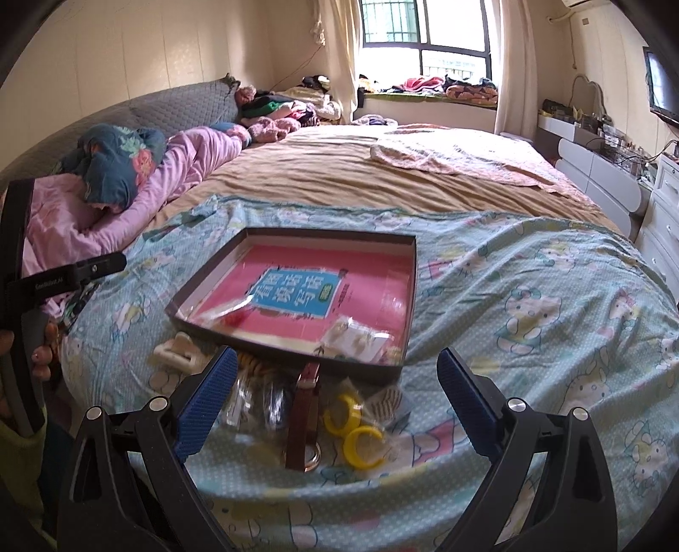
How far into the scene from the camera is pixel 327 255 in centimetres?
41.5

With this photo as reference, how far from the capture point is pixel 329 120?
2115mm

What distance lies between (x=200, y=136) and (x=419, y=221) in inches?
39.51

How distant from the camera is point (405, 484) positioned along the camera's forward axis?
0.15m

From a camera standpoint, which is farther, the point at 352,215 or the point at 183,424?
the point at 352,215

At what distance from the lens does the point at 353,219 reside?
50.7 cm

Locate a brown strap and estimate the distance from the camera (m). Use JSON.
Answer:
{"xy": [304, 418], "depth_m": 0.182}

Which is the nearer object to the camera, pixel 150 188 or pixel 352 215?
pixel 352 215

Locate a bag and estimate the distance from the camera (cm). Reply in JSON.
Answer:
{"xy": [354, 429], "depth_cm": 18.5}

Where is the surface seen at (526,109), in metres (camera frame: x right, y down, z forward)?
(1.876, -1.677, 1.632)

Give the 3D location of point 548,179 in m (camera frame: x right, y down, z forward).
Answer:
(0.734, -0.348, 0.632)

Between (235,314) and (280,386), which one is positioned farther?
(235,314)

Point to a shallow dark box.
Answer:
[410,297]

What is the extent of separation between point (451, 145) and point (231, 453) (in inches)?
48.94

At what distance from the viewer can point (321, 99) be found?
6.473 ft

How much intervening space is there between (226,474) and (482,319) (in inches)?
12.74

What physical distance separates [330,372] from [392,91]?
299.6 cm

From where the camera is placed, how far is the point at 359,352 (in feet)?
0.83

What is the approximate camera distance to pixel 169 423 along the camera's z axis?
0.199ft

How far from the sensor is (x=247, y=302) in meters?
0.33

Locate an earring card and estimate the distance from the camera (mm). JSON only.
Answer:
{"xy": [357, 338], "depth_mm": 267}
